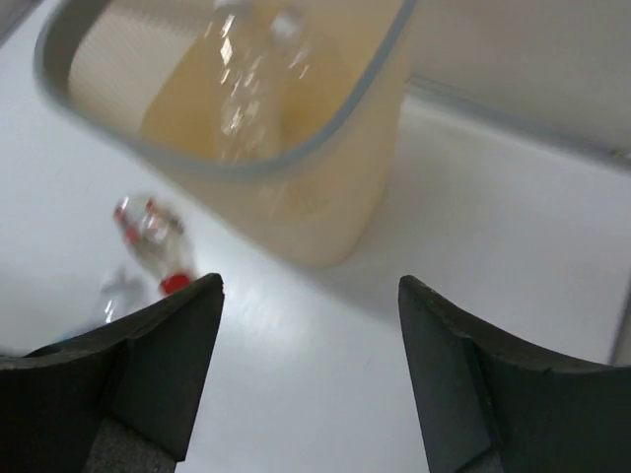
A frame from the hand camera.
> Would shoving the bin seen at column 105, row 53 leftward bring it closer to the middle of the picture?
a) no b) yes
a
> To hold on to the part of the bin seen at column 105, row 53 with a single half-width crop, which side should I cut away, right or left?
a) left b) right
b
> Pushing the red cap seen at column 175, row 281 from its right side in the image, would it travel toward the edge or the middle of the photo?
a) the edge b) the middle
a
